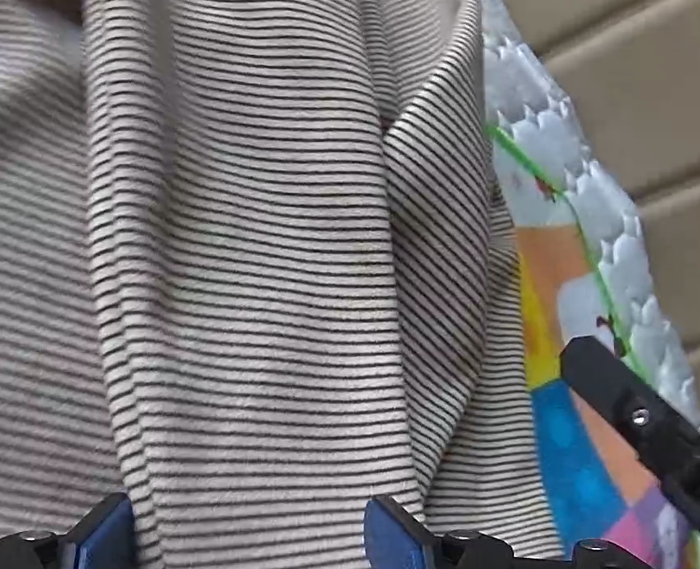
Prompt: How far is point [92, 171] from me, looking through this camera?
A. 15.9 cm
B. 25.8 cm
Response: A

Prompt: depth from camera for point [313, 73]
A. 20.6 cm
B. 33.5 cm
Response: A

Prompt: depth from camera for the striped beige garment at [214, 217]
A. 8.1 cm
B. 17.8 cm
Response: B

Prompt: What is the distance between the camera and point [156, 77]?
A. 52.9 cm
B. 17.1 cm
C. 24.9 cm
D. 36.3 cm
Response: B

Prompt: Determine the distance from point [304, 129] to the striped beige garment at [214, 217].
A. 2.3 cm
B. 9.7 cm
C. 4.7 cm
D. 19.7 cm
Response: C

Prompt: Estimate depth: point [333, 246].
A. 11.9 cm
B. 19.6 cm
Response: B

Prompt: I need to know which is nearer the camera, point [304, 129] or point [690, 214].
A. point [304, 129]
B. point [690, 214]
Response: A

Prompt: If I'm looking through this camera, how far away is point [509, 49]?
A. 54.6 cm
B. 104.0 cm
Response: A

